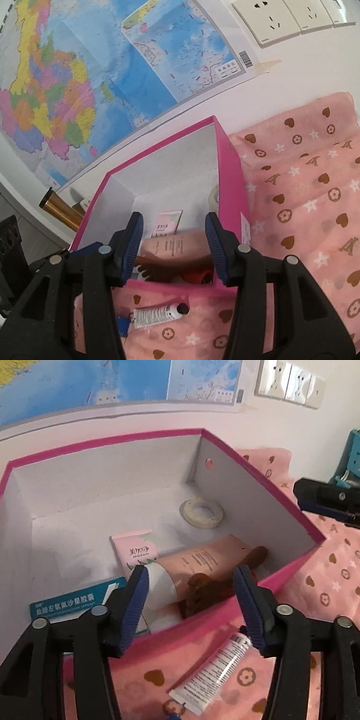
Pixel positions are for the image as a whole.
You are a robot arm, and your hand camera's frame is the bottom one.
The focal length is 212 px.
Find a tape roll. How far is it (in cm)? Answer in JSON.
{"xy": [202, 512], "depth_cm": 31.3}
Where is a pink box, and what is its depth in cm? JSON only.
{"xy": [259, 494], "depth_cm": 23.9}
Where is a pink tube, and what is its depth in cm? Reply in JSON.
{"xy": [208, 558], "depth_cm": 21.3}
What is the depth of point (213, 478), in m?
0.314
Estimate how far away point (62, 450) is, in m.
0.215
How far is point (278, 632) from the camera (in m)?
0.065
